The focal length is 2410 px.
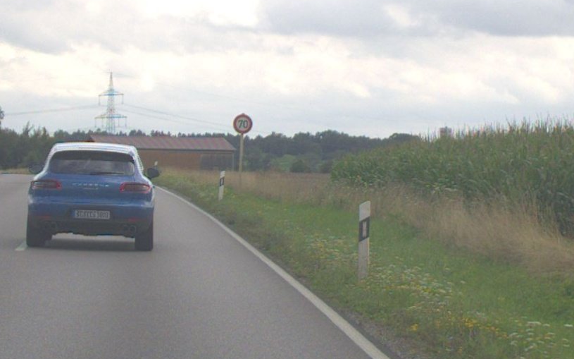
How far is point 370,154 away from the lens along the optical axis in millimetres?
72955

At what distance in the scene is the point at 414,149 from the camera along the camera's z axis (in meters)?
63.1

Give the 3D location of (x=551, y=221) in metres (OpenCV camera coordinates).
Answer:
(3.91, 0.62, 35.85)

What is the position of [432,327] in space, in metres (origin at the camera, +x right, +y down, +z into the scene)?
(1.27, 1.29, 21.16)

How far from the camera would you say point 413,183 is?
56.3 metres

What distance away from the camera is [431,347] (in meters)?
19.8

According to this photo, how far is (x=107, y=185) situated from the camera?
34931mm

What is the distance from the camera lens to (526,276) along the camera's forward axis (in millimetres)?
31015

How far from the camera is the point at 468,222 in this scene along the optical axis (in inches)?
1625

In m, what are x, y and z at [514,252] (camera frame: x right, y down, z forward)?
(3.32, 1.05, 35.43)

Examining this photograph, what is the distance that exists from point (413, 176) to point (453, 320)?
1606 inches

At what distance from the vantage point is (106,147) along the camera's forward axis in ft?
116

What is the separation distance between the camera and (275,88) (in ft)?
248
